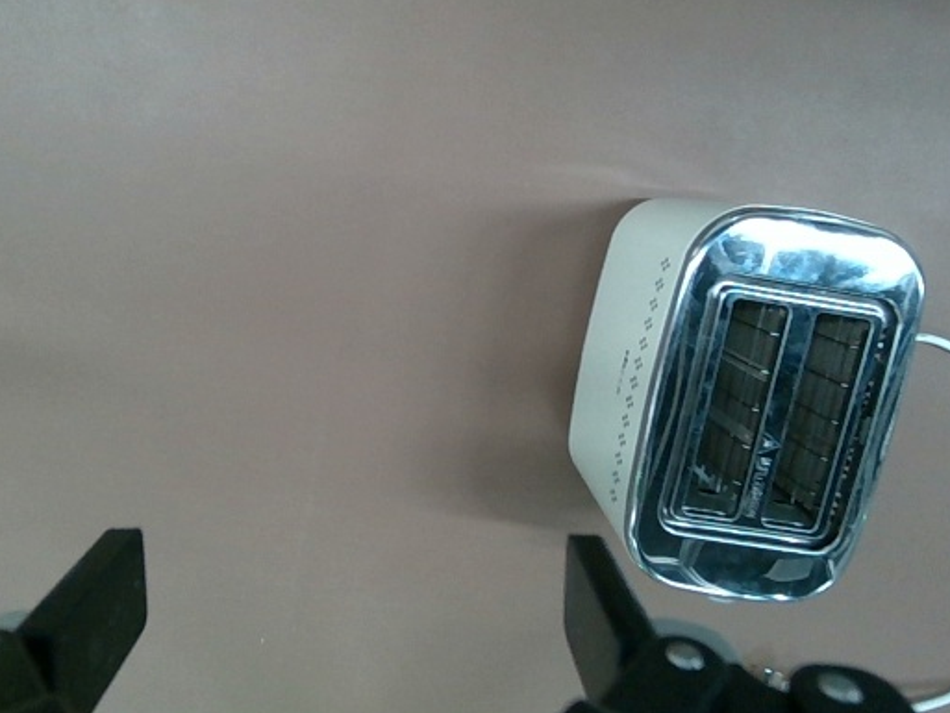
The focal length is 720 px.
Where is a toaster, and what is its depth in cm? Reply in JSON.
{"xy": [750, 332], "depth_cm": 45.6}
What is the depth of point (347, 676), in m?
0.66
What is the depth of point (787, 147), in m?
0.59
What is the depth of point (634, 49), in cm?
57.4
